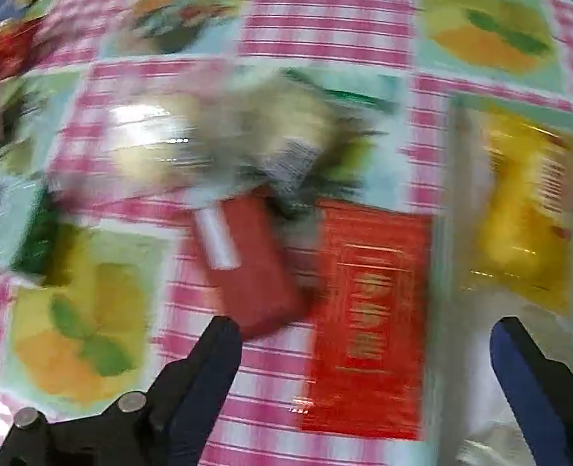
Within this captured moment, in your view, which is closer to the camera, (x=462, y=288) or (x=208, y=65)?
(x=462, y=288)

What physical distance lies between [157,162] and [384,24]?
0.183m

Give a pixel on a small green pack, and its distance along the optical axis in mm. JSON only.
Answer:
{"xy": [23, 227], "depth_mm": 204}

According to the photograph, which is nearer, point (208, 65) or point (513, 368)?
point (513, 368)

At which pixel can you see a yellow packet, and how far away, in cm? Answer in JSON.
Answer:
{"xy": [527, 220], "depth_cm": 15.1}

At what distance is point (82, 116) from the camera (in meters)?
0.259

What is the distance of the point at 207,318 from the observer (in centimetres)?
20.2

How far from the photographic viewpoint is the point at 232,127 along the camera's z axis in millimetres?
195

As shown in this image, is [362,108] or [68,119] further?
[68,119]

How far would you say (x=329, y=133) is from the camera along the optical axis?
0.209 m

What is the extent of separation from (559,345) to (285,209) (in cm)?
16.5

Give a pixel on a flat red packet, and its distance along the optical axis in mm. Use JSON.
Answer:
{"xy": [365, 317], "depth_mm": 181}

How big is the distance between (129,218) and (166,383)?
0.164 m

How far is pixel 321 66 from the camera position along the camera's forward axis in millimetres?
244

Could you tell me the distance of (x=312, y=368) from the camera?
17.9cm

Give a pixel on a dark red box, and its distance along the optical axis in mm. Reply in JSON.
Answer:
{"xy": [249, 265], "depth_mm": 183}

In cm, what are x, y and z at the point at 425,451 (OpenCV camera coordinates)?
(6.3, 10.8, 16.4)

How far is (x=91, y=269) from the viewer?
0.719 feet

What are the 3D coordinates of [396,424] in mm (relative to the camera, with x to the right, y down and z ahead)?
(49, 92, 168)

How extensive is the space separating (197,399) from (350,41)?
0.243m

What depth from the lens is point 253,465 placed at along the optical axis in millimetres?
174

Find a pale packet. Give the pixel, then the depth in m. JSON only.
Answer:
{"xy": [495, 446], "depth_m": 0.147}
